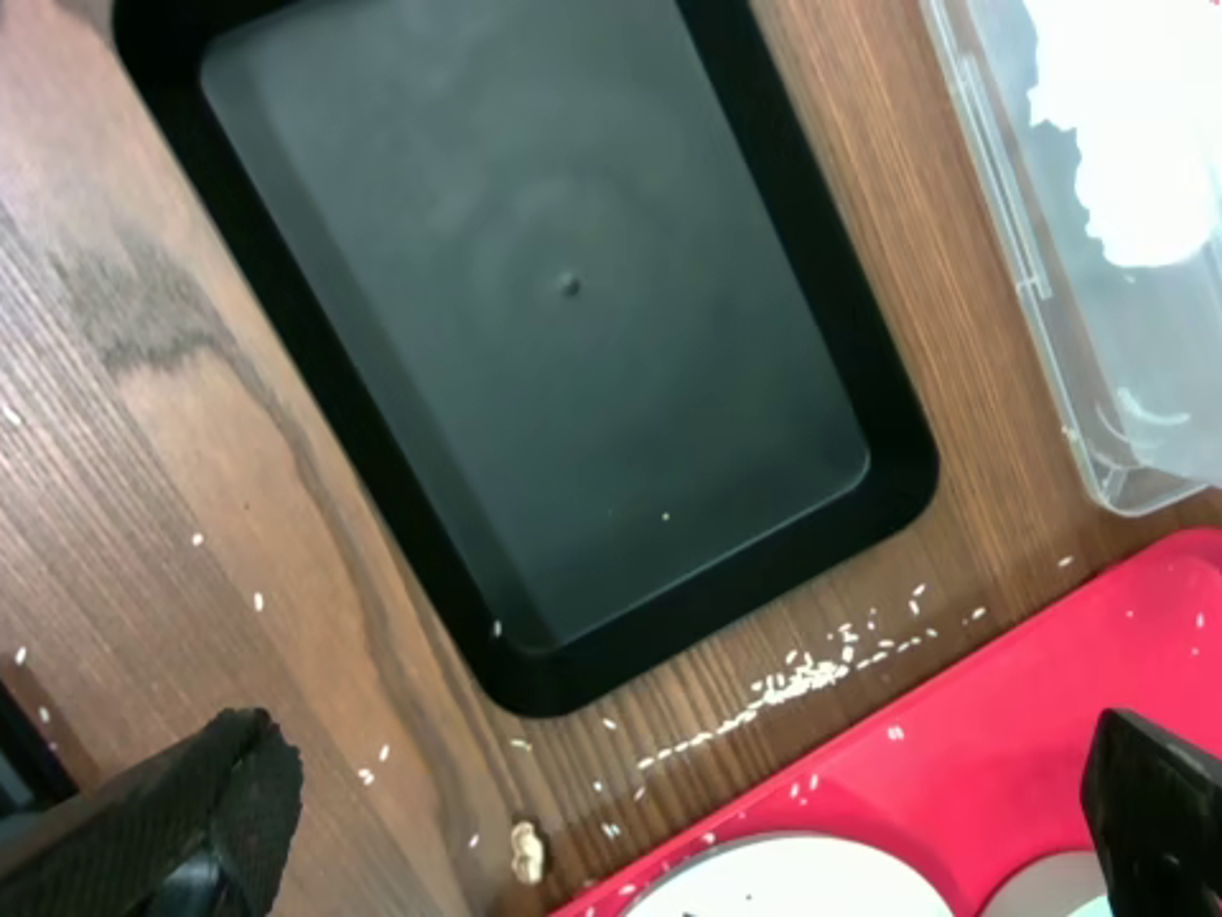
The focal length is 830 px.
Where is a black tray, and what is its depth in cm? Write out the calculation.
Position in the image: (505, 177)
Edge pixels: (307, 377), (790, 109)
Size in the image = √((790 - 307)² + (377 - 109)²) = 552 px
True size ≈ 20.7 cm
Distance from the camera = focal length · true size / size in the image = 830 · 20.7 / 552 = 31.1 cm
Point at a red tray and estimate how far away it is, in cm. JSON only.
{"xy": [948, 780], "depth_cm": 37.4}
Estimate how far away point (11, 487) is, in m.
0.28
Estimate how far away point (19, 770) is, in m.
0.28
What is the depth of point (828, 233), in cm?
32.8
